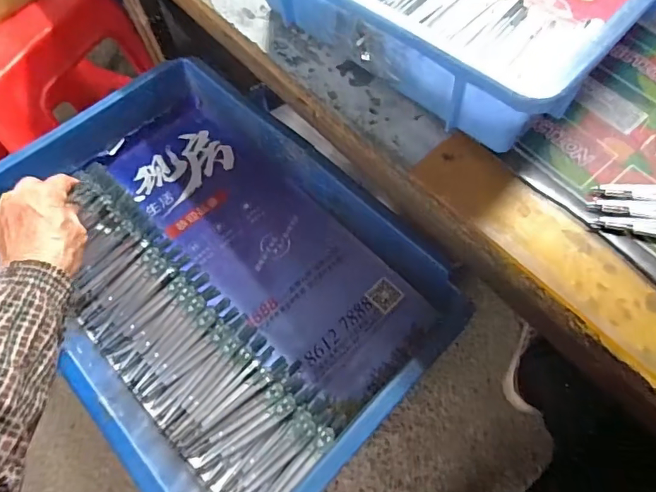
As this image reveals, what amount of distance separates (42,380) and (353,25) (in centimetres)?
34.4

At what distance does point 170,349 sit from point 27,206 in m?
0.170

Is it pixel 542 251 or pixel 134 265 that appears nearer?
pixel 542 251

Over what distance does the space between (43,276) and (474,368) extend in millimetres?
772

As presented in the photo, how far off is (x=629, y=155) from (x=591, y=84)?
73 mm

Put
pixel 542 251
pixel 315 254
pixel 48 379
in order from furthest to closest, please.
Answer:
pixel 315 254
pixel 48 379
pixel 542 251

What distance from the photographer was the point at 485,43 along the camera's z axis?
0.335m

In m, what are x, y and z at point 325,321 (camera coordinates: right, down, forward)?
(-0.002, 0.071, 0.471)

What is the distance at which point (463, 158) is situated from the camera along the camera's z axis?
1.118ft

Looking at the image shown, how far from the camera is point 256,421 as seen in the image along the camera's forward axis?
423 millimetres

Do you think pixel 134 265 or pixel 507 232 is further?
pixel 134 265

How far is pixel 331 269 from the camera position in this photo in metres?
0.494

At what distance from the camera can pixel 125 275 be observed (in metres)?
0.471

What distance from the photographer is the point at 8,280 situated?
1.163ft

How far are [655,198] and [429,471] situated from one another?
2.233ft

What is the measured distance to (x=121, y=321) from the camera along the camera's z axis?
18.00 inches

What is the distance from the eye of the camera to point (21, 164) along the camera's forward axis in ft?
1.588

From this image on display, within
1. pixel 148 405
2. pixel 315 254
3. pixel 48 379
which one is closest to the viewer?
pixel 48 379

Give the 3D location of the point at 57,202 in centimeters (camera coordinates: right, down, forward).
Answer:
(-22.7, -3.8, 40.1)

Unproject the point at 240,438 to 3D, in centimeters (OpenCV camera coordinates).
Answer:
(-7.4, 16.2, 42.0)

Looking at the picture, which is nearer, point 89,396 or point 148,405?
point 89,396

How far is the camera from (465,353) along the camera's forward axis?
3.060 ft

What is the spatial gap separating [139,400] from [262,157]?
275 millimetres
